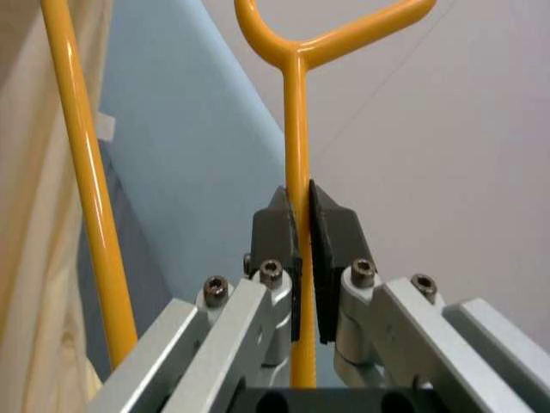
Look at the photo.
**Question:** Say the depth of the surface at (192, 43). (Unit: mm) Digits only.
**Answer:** 715

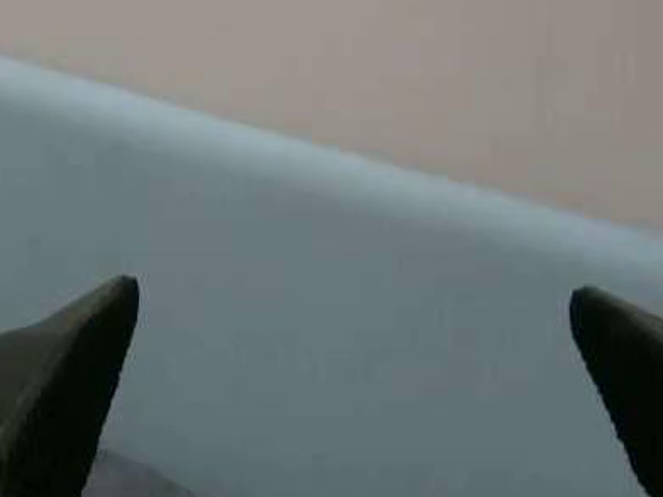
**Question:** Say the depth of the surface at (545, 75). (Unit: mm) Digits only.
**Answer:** 700

